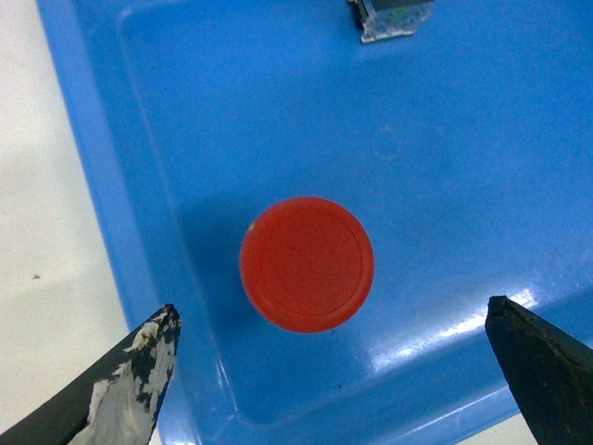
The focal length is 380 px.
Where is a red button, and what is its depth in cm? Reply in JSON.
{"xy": [306, 264], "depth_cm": 10.6}
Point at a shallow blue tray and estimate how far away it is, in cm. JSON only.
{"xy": [463, 167], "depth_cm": 20.1}
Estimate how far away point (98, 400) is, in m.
0.07
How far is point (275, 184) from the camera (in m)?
0.18
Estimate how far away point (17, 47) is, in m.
0.18
